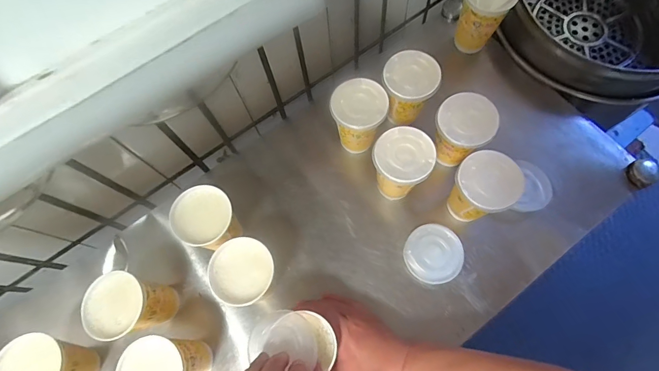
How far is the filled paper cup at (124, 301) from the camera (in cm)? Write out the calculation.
Edge pixels: (81, 322), (175, 288)
True span ≈ 13.0 cm
Apparent span = √((175 - 81)² + (322 - 288)²) = 100 px
Focal length ≈ 370 px
Distance = focal length · true span / apparent span = 370 · 13.0 / 100 = 48.1 cm
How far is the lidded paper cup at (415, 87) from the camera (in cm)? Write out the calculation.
Edge pixels: (410, 49), (410, 124)
True span ≈ 11.2 cm
Apparent span = 124 - 49 = 75 px
Distance = focal length · true span / apparent span = 370 · 11.2 / 75 = 55.3 cm
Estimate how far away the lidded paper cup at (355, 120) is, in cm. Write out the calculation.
Edge pixels: (359, 77), (359, 153)
True span ≈ 11.2 cm
Apparent span = 153 - 77 = 76 px
Distance = focal length · true span / apparent span = 370 · 11.2 / 76 = 54.5 cm
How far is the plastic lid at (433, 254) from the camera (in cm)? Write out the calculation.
Edge pixels: (402, 254), (464, 254)
True span ≈ 8.8 cm
Apparent span = 464 - 402 = 62 px
Distance = focal length · true span / apparent span = 370 · 8.8 / 62 = 52.5 cm
